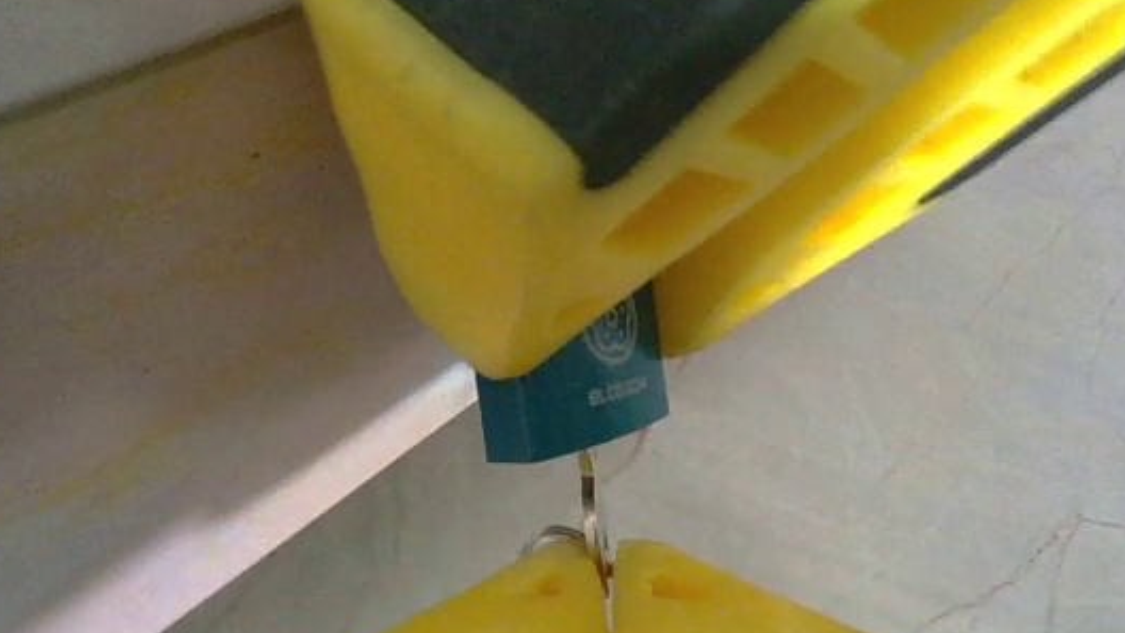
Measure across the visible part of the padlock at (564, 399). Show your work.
Actual span ≈ 2.0 cm
Endpoints: (485, 442), (657, 350)
Span in pixels = √((657 - 485)² + (442 - 350)²) = 195 px
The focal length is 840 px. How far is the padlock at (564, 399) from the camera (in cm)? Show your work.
Distance from the camera = focal length · actual span / span in pixels = 840 · 2.0 / 195 = 8.6 cm
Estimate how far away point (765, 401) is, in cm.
17.6
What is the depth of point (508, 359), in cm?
7.4
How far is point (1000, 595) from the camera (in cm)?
15.5
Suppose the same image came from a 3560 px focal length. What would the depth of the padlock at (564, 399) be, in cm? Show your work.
Distance from the camera = focal length · actual span / span in pixels = 3560 · 2.0 / 195 = 36.5 cm
